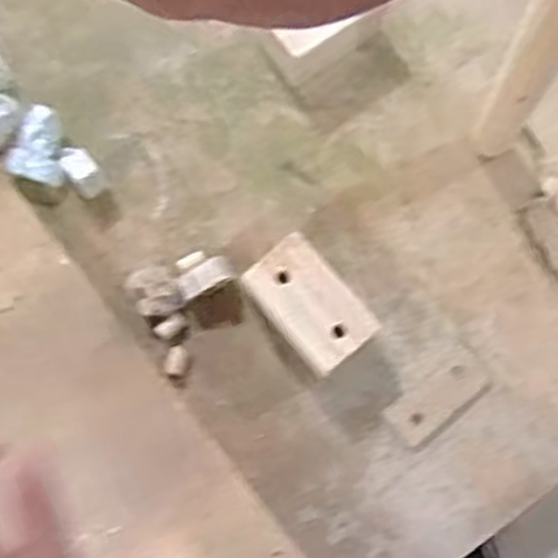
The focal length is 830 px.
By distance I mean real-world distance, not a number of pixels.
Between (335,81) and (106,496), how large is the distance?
355mm

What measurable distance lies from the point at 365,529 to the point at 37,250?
312 millimetres

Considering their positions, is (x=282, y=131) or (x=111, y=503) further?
(x=282, y=131)

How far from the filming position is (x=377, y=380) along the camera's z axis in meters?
0.612

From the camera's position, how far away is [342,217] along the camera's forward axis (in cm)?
64.2

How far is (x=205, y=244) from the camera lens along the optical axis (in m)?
0.626

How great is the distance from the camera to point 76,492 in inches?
22.18

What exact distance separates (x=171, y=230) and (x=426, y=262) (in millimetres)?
194

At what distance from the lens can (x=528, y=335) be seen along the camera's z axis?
62.1 centimetres

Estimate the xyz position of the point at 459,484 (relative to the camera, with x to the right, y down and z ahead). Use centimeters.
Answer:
(13.0, 14.8, 59.9)

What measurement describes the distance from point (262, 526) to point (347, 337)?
14.6 centimetres

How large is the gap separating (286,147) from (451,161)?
0.422 feet

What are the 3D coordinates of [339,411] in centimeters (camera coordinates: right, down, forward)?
(4.4, 9.7, 60.8)

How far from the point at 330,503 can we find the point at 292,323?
134 millimetres

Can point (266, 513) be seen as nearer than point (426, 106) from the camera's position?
Yes

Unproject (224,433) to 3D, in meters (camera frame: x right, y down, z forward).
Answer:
(-0.039, 0.112, 0.601)

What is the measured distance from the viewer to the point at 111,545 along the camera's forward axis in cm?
55.8

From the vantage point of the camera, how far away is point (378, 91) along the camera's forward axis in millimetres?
654

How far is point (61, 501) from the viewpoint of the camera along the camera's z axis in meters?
0.558

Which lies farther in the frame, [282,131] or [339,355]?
[282,131]

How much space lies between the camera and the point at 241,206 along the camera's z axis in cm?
63.6
